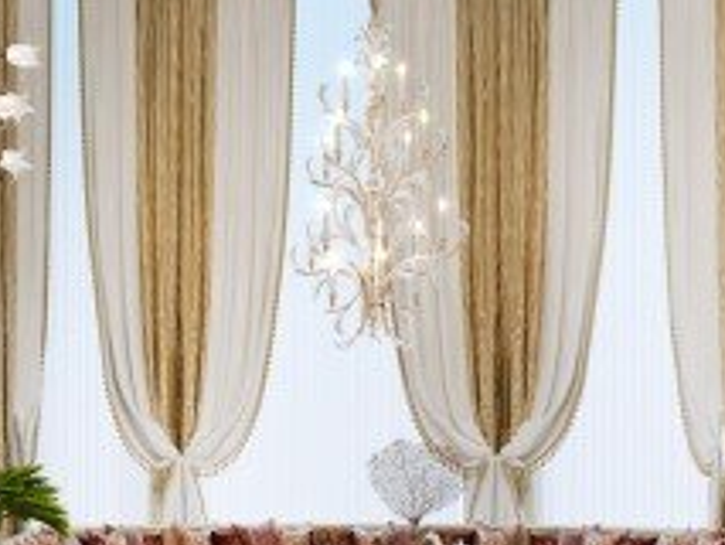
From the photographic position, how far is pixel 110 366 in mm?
14020

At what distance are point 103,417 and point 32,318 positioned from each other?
1.21 meters

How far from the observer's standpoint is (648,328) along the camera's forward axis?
14.0 metres

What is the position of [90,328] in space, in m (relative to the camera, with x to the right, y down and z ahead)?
(-2.15, 0.45, 14.13)

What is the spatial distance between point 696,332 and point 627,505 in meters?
1.48

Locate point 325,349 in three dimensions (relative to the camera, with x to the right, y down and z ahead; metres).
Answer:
(-0.31, 0.61, 14.52)

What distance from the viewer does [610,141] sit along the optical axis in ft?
46.7

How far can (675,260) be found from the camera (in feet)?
44.2

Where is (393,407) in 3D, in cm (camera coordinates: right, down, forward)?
(23, 107, 1453)

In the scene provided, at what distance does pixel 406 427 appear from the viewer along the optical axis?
14.5 m

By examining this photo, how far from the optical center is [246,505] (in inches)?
564

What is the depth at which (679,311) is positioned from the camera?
44.1 ft

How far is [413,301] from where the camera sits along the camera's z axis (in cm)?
1388

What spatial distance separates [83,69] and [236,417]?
304 centimetres

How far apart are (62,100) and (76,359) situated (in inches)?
81.8

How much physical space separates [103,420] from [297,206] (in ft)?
7.83

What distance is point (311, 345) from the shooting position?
47.7 ft

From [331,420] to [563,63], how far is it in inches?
132
